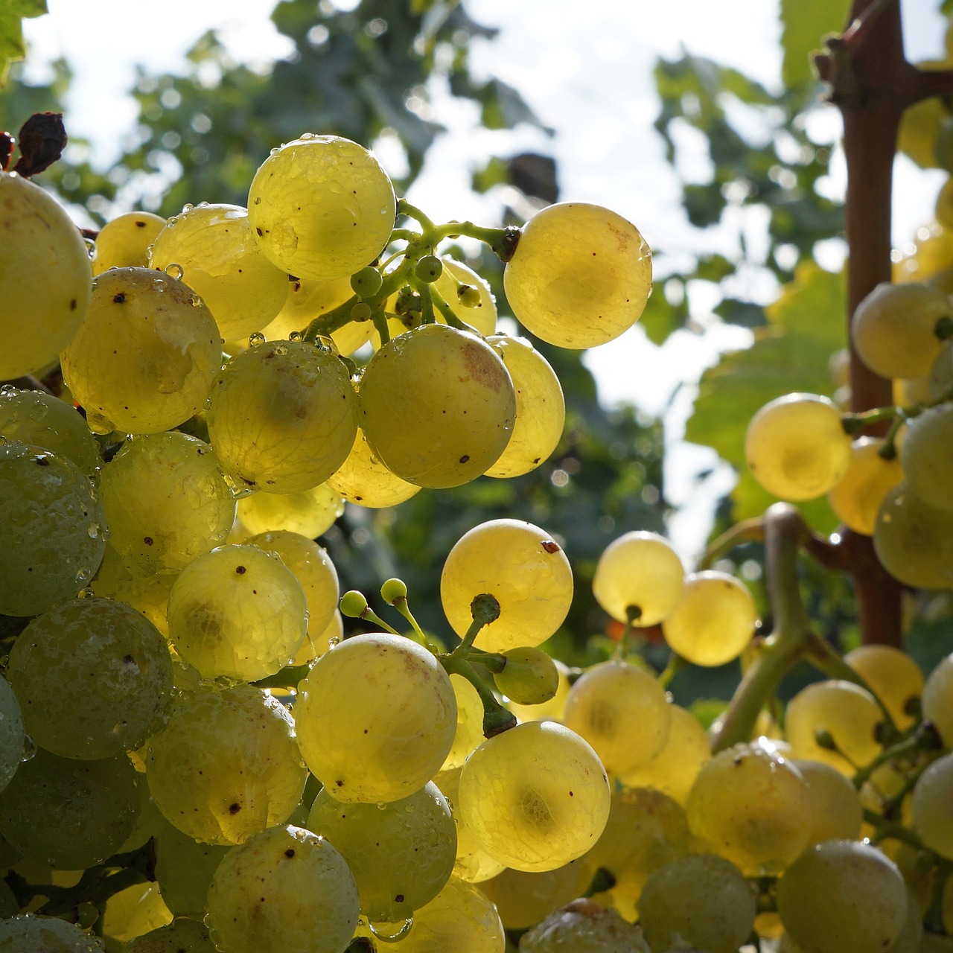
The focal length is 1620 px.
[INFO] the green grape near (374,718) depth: 14.0cm
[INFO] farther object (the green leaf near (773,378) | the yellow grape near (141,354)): the green leaf
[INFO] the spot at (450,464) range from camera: 14.9cm
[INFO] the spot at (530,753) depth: 15.2cm
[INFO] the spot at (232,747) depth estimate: 14.3cm
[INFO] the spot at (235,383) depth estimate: 14.8cm
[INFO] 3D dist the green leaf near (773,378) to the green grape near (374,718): 22.0cm
